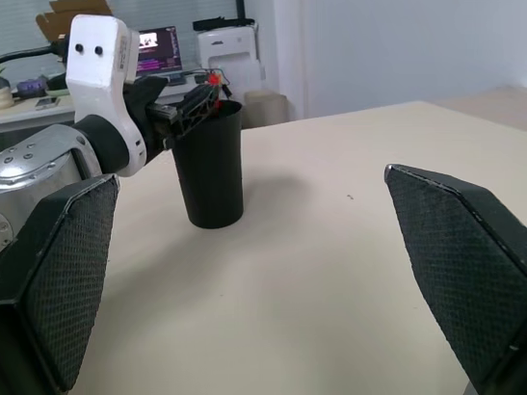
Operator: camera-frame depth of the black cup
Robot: About 0.330 m.
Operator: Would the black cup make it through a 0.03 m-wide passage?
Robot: No.
